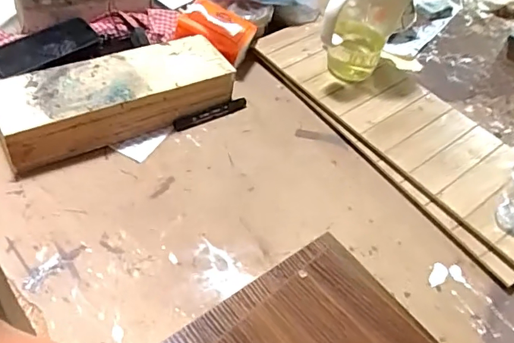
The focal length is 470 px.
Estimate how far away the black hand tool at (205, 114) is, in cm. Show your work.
Edge pixels: (173, 127), (246, 101)
True size parallel to the image plane ≈ 12.1 cm
Apparent size = √((246 − 173)² + (127 − 101)²) = 77 px
Distance from the camera = focal length × true size / apparent size = 470 × 12.1 / 77 = 73.9 cm
